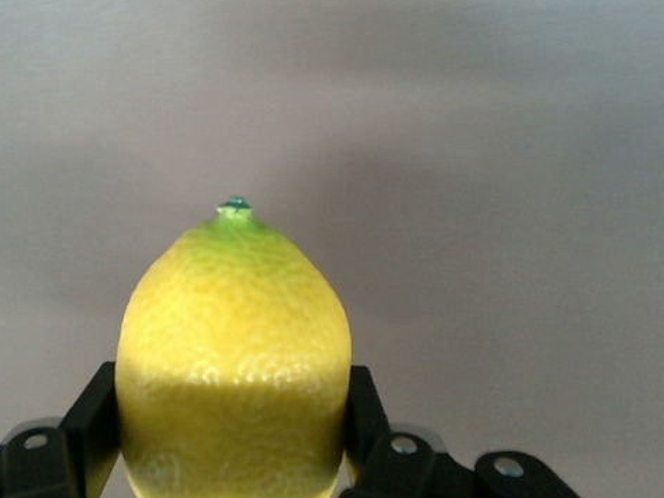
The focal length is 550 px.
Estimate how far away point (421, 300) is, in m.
0.286
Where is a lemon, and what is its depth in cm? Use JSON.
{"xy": [234, 346], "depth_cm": 12.0}
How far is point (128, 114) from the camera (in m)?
0.252
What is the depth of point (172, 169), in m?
0.261
